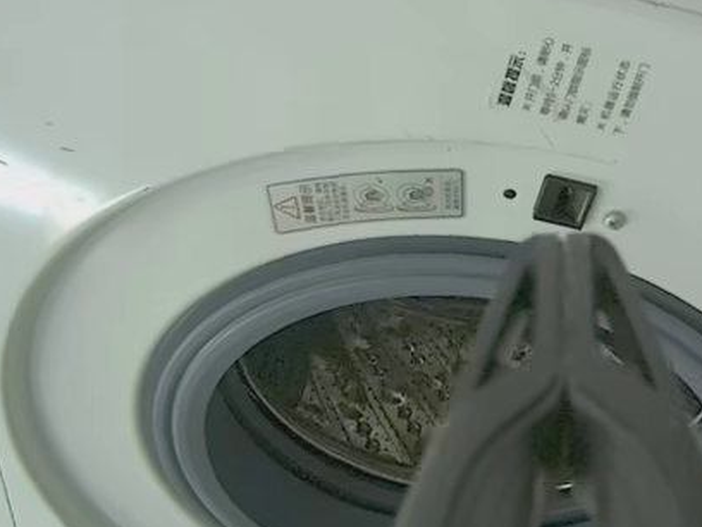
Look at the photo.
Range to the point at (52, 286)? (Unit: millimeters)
411 mm
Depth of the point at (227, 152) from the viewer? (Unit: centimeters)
32.3 cm
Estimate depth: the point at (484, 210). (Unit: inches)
13.5 in
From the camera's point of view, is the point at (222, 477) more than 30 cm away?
yes
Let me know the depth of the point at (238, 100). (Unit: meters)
0.306 m
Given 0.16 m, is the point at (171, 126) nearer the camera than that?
no
